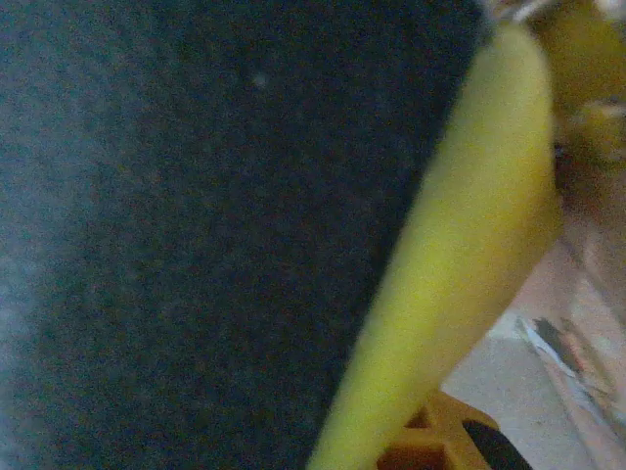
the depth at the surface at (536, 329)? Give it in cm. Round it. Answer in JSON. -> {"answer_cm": 10}
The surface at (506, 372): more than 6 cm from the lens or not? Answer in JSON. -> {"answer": true}
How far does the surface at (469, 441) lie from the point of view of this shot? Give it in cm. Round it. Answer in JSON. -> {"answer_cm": 6}
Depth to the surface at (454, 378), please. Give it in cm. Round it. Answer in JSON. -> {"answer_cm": 10}
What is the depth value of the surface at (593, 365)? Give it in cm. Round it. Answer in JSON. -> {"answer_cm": 10}
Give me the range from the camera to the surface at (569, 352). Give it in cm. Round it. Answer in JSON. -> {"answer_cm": 10}
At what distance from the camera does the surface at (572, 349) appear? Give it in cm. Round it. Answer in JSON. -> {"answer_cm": 10}
